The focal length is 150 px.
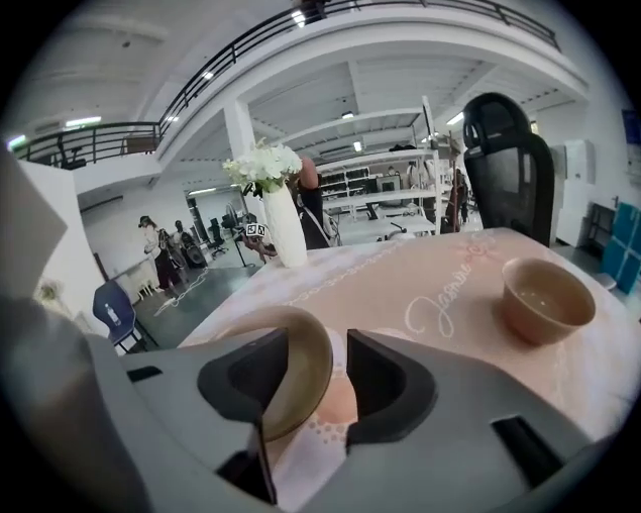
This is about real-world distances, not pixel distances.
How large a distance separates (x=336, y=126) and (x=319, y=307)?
1804mm

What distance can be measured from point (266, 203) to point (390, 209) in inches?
85.58

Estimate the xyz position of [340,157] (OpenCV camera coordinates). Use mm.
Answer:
(699, -3414, 4663)

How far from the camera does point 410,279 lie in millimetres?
215

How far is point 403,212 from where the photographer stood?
1935 mm

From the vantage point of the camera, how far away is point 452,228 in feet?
5.374

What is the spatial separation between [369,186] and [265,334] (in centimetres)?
257.5

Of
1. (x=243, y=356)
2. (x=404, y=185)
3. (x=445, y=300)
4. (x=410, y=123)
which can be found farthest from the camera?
(x=404, y=185)

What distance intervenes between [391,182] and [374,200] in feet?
2.460

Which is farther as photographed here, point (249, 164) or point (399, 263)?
point (399, 263)

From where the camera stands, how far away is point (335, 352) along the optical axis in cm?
14.1

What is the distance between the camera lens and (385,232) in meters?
1.553

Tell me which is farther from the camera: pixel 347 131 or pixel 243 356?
pixel 347 131

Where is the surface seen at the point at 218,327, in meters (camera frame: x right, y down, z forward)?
(-0.166, 0.117, 0.209)

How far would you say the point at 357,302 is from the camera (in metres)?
0.203

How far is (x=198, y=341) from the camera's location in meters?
0.182

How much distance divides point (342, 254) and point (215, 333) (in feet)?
0.974

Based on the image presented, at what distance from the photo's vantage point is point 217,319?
229 mm

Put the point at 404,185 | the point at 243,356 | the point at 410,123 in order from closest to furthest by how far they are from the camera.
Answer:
the point at 243,356
the point at 410,123
the point at 404,185

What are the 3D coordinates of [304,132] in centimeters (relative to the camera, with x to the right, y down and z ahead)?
(-16.8, -131.2, 134.7)

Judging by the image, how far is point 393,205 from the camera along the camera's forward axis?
2.098 meters

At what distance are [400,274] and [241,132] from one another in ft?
7.222

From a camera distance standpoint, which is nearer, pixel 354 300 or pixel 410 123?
pixel 354 300
